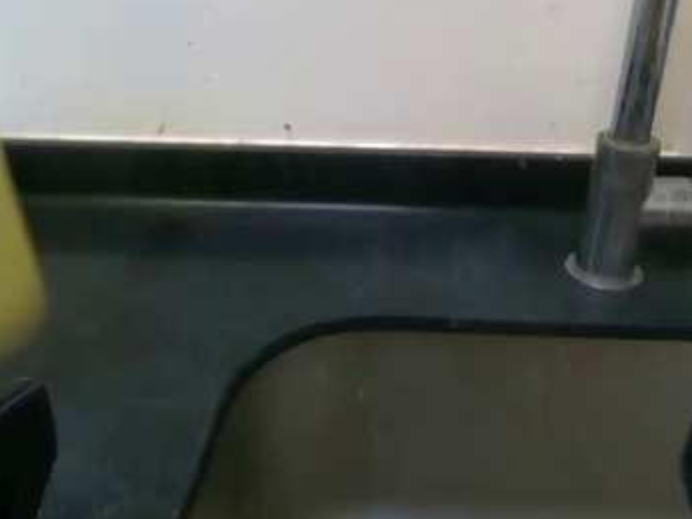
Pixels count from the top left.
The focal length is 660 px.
In the gripper's forward direction, the gap from the tips to the faucet at (633, 200) measures 11in.
To be in line with the faucet at (633, 200), the fingertips should slide 6in right.
